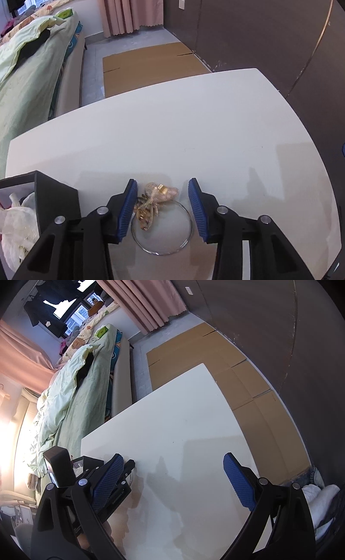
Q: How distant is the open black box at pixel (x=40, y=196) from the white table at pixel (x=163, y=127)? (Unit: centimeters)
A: about 12.8 cm
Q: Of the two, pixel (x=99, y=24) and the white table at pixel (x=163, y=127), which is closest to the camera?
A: the white table at pixel (x=163, y=127)
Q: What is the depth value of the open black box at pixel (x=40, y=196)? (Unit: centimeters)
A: about 6.2 cm
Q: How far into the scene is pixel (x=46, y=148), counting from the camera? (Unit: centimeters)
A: about 13.7 cm
